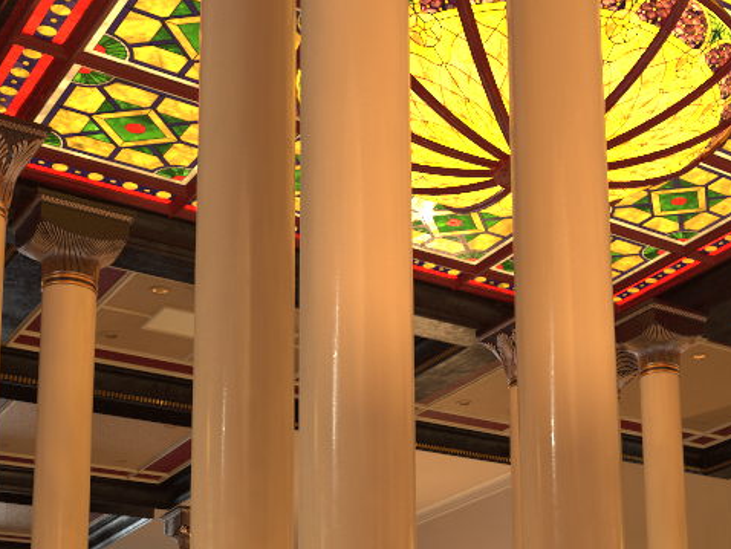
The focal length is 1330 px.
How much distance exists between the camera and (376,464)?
13.1 feet

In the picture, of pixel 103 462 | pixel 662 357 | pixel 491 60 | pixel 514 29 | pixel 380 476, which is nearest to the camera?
pixel 380 476

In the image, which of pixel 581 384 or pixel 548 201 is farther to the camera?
pixel 548 201

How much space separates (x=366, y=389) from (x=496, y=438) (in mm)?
12071

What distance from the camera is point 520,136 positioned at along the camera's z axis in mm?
4969

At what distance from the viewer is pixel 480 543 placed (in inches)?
717

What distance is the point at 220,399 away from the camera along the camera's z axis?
15.8ft

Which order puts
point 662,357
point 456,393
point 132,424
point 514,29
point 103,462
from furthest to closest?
1. point 103,462
2. point 132,424
3. point 456,393
4. point 662,357
5. point 514,29

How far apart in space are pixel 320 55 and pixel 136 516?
47.7ft

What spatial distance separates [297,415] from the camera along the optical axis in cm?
1485

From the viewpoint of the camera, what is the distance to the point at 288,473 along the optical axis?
481 cm

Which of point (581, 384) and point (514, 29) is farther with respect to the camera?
point (514, 29)

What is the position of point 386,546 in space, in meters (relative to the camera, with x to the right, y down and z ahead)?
(0.05, 0.78, 3.89)

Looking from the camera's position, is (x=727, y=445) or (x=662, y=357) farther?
(x=727, y=445)

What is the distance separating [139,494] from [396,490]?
46.9ft

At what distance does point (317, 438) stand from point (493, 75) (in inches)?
179

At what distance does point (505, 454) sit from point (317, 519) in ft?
40.4

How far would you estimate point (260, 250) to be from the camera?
5056 millimetres

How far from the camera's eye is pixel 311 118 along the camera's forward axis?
4.50 meters

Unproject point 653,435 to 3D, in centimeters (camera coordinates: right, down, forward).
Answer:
(243, 131, 1125)

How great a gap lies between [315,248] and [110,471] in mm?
13665

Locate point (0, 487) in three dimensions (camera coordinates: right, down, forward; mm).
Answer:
(-4330, 2608, 17047)

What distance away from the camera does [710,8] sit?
26.5ft
